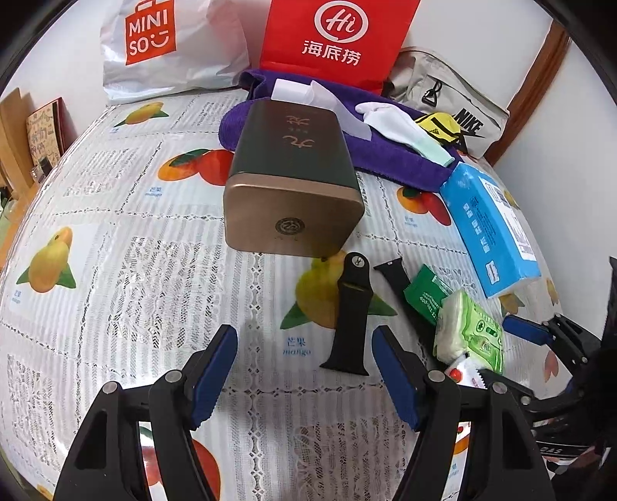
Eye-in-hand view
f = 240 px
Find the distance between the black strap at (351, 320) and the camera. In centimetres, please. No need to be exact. 16 cm from the camera.
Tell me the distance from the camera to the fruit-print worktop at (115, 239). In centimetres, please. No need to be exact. 14 cm from the camera.
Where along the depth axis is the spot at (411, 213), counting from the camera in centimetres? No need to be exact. 23 cm or so.
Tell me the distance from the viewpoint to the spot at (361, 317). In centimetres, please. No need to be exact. Roughly 16 cm.
